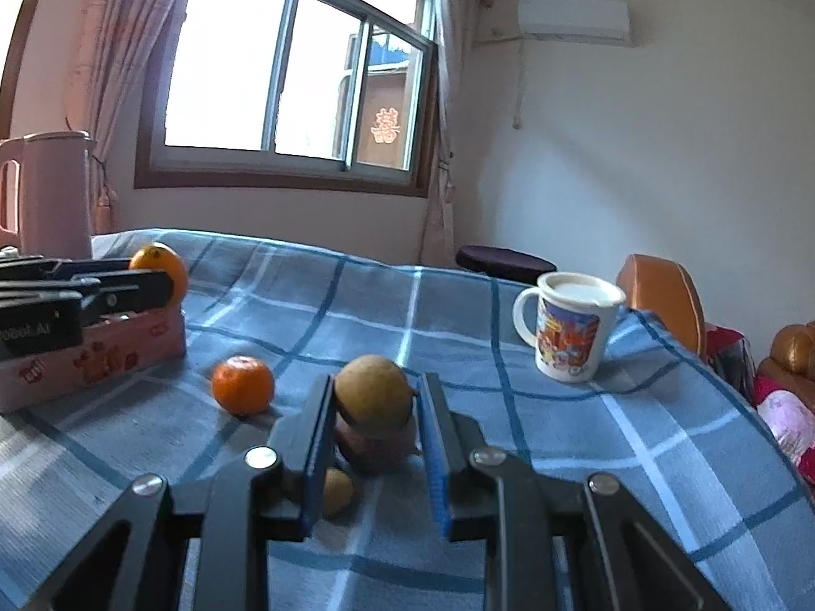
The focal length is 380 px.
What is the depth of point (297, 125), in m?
1.734
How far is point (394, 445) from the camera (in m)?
0.206
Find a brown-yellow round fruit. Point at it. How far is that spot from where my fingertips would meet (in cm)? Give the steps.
Where the fingertips would meet: pixel (375, 393), depth: about 12.9 cm
Brown-yellow round fruit: pixel (372, 386), depth: about 10.8 cm
Forward = object depth - fingertip depth = 10.8 - 12.9 = -2.1 cm
Right of the fingertips: about -0.1 cm
Down from the fingertips: about -0.8 cm
Distance = sqrt(forward^2 + right^2 + down^2) = sqrt((-2.1)^2 + (-0.1)^2 + (-0.8)^2) = 2.2 cm
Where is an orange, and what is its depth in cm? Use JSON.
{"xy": [240, 380], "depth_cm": 24.8}
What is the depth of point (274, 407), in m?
0.272
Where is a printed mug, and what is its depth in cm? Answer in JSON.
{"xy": [576, 307], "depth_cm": 33.1}
